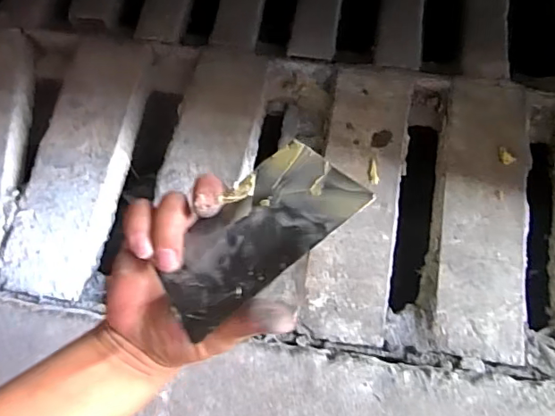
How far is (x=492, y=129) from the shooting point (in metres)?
0.665

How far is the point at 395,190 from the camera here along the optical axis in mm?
633

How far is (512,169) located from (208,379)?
1.478ft

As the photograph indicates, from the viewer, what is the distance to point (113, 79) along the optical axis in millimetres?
707

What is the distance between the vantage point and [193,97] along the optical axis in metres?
0.683

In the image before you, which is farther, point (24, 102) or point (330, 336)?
point (24, 102)

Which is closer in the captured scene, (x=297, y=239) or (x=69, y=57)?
(x=297, y=239)

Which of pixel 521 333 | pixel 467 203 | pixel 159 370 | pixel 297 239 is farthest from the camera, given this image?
pixel 467 203

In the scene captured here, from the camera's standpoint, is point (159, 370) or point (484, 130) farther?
point (484, 130)

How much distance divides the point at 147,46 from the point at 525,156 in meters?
0.541

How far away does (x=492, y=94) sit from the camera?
0.686 meters

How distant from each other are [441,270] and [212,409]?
304mm

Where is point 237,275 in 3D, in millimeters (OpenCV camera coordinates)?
(-24, 40, 299)

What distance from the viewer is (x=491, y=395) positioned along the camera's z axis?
51.6 centimetres

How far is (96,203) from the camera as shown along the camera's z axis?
650 mm

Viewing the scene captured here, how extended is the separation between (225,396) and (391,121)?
402 mm

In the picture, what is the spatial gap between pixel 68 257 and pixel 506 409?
1.715 feet

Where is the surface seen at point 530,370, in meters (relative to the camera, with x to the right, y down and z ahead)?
(0.280, 0.179, 0.555)

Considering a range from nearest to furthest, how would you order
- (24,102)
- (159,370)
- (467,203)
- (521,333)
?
(159,370) < (521,333) < (467,203) < (24,102)

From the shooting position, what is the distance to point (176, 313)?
0.306 m

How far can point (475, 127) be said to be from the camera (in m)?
0.670

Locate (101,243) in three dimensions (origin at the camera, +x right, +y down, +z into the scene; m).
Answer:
(-0.229, 0.046, 0.653)

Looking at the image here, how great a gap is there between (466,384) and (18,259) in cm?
54.0
